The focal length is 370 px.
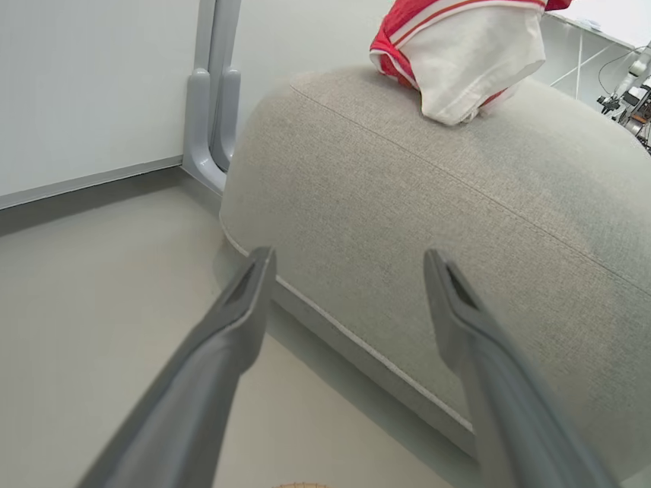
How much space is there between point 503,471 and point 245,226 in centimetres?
45.1

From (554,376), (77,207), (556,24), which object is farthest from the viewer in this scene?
(556,24)

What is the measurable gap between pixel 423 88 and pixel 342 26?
1.884ft

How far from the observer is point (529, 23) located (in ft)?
1.183

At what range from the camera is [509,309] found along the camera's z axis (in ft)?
1.069

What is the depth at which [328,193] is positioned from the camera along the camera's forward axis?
39.7 cm

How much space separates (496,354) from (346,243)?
1.069ft

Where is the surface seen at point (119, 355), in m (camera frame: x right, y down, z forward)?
(-0.262, 0.141, 0.465)

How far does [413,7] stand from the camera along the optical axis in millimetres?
404

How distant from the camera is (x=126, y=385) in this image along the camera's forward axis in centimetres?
43.8

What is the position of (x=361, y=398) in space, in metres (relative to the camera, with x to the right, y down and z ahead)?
(0.052, 0.221, 0.514)

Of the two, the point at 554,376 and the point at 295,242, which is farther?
the point at 295,242

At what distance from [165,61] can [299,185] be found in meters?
0.361

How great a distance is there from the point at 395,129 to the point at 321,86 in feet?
0.349

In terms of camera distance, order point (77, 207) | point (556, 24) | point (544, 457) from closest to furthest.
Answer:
point (544, 457), point (77, 207), point (556, 24)

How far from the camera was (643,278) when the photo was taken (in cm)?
29.6

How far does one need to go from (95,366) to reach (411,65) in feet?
1.673

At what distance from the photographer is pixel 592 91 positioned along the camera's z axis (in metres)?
2.999

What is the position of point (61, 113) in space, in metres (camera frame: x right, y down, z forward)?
(-0.364, -0.181, 0.522)

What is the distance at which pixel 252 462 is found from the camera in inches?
16.10

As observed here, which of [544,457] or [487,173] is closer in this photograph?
[544,457]

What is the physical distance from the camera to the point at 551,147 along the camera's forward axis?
41.8 centimetres

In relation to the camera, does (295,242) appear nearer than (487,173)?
No
